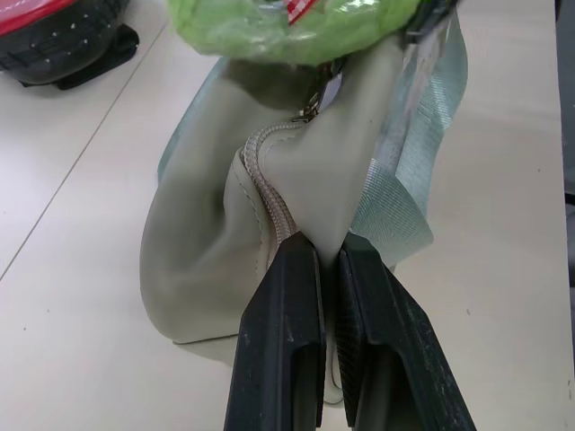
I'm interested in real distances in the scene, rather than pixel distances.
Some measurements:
The distance separating pixel 36,253 and pixel 242,344 is roughly 28.6cm.
The scene depth at pixel 252,341 is 6.1cm.
Pixel 36,253 is at a depth of 27.6cm.
Pixel 560,387 has a depth from the camera of 18.5cm.
In camera coordinates, pixel 242,344 has a depth of 6.2cm.
Comparing pixel 114,78 and pixel 386,340, the smaller distance from the camera belongs to pixel 386,340.
Pixel 49,178 has a depth from the camera of 31.2cm.
